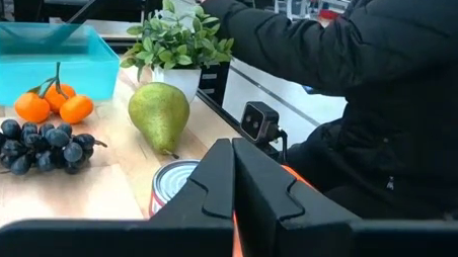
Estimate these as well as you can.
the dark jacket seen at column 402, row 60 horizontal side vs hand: Right
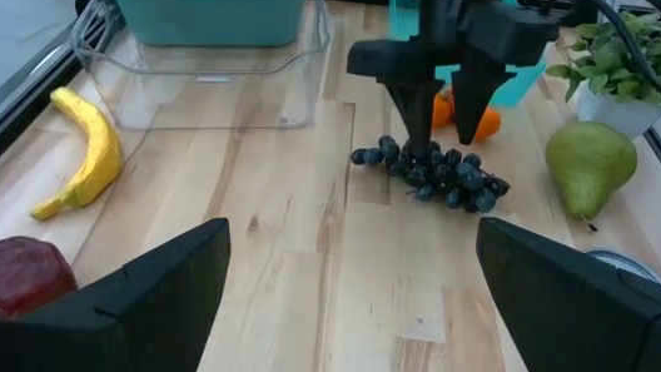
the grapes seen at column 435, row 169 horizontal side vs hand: Right
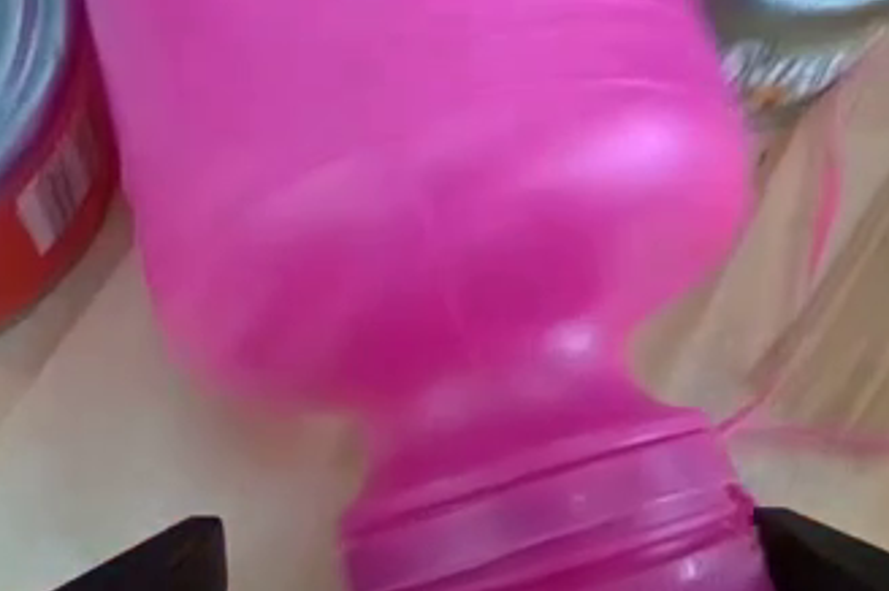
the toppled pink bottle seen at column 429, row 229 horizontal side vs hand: Left
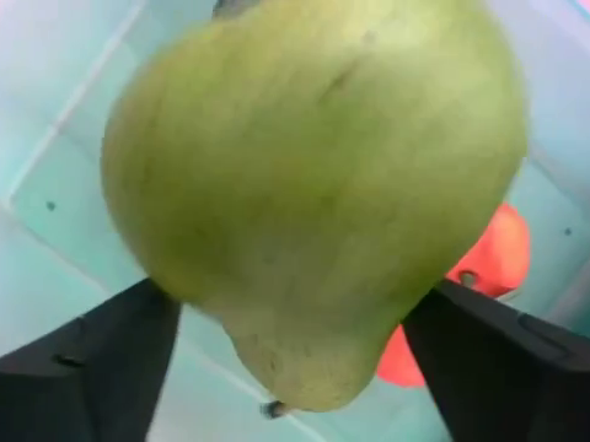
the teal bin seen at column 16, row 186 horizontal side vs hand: Left
